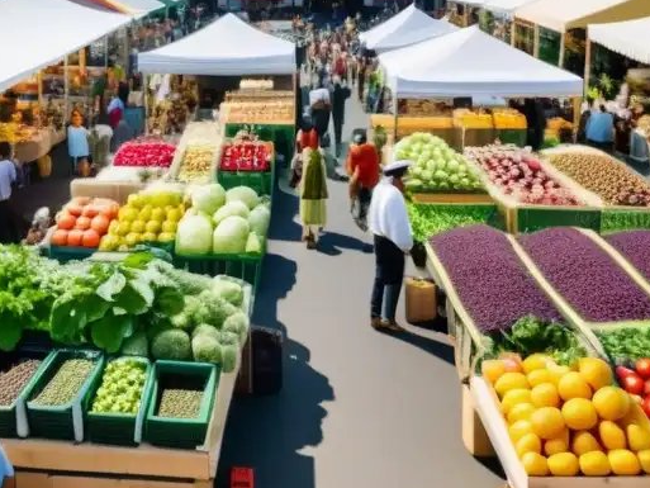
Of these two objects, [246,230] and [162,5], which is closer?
[246,230]

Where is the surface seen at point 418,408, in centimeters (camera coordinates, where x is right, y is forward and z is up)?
(74, 785, -130)

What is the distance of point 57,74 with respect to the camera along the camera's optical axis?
20.8 meters

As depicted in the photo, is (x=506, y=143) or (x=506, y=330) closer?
(x=506, y=330)

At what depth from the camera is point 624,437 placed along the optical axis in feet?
18.8

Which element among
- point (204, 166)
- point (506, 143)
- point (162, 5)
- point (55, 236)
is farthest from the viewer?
point (162, 5)

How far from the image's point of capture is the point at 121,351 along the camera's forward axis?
6377 millimetres

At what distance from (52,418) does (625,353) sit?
151 inches

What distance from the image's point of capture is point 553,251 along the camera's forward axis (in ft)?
28.2

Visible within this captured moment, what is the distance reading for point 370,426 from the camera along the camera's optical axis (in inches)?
297

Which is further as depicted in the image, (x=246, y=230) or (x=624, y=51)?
(x=624, y=51)

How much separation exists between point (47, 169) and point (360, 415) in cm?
944

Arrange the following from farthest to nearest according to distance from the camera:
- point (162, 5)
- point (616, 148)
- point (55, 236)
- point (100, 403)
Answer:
point (162, 5) → point (616, 148) → point (55, 236) → point (100, 403)

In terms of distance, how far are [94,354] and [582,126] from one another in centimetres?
1430

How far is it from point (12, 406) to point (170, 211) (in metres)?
4.61

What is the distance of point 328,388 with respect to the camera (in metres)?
8.15

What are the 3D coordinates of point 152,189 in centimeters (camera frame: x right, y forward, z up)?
(-190, 1070, 60)

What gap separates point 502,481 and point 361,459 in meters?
0.98

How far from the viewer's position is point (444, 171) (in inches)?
469

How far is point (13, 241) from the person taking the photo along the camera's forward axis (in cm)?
1109

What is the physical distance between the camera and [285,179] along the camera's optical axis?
50.7 ft

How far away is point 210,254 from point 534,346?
3.77 metres

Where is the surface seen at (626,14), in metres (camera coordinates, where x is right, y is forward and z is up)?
(5.65, 18.81, 4.31)
